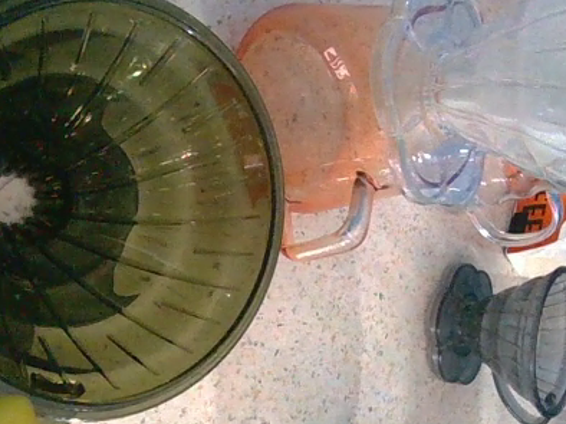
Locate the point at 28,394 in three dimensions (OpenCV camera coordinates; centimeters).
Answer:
(-5.6, 4.0, 12.4)

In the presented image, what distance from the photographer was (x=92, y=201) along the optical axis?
0.20m

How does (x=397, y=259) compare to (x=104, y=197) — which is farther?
(x=397, y=259)

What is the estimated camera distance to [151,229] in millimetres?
190

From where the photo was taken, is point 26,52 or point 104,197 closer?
point 26,52

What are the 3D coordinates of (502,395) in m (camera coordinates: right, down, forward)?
(0.169, 0.142, 0.421)

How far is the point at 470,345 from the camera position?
421mm

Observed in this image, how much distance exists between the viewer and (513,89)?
0.17 meters

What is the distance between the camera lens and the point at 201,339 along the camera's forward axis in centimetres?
16.5

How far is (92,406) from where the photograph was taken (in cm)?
13.5

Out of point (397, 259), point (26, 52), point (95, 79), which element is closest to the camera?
point (26, 52)

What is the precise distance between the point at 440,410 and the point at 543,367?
0.281 feet

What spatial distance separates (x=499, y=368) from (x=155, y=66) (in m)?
0.33

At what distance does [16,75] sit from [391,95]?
0.12m

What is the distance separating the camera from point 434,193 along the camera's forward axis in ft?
0.74

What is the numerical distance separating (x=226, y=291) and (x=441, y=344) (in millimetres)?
275

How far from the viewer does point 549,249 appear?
477mm
